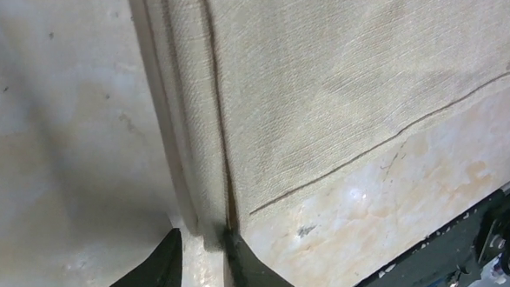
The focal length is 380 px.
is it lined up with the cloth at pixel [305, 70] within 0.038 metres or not No
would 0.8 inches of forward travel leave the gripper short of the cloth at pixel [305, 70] Yes
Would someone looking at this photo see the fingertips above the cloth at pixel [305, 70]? No
